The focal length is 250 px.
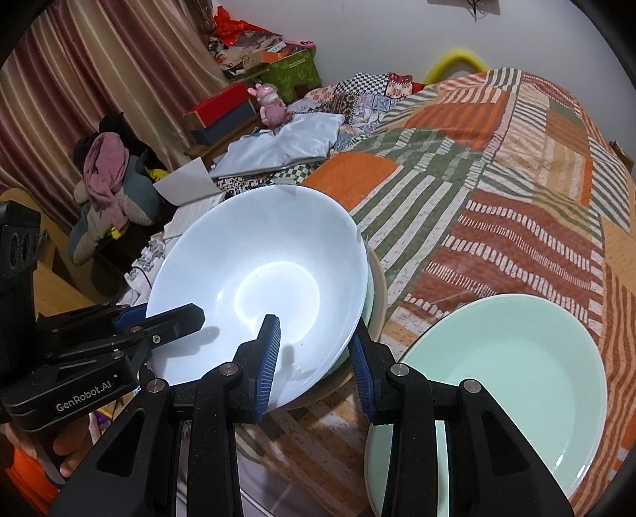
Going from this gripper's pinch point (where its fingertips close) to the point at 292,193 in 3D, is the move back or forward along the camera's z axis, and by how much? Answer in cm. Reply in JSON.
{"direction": "forward", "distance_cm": 2.4}

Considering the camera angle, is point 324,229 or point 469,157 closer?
point 324,229

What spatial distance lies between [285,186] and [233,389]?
12.4 centimetres

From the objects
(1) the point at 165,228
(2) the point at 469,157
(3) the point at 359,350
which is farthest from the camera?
(1) the point at 165,228

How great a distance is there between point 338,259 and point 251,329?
0.07 m

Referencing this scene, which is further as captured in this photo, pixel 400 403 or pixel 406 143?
pixel 406 143

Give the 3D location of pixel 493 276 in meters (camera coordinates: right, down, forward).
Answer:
(0.152, 0.010, 0.163)

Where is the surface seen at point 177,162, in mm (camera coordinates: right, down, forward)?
(-839, -642, 1290)

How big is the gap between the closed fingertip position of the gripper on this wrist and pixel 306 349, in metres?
0.01

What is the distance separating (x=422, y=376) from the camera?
0.228 ft

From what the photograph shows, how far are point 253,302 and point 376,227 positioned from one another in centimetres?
14.6

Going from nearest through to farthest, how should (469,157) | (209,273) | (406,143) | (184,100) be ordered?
(209,273)
(469,157)
(406,143)
(184,100)

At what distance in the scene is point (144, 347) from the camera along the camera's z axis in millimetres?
98

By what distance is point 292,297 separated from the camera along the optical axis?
155mm

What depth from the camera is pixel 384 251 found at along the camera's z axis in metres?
0.22

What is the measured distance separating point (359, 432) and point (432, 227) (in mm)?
192

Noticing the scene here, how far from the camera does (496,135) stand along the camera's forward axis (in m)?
0.28

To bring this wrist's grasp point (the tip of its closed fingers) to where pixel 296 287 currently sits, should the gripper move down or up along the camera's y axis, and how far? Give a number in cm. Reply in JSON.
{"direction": "up", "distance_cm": 2.2}

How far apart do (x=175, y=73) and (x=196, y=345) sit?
1.71 metres

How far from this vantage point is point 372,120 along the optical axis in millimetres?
777

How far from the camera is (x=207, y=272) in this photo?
167 mm

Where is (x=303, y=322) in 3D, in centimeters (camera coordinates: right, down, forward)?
(-0.5, 3.5, 14.5)

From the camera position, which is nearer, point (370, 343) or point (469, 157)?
point (370, 343)

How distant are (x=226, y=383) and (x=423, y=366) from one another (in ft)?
0.38

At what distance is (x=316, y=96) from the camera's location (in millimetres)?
925

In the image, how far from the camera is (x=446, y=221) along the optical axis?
0.717 feet

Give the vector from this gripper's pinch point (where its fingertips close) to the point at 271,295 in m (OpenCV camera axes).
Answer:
(-0.027, -0.016, 0.033)
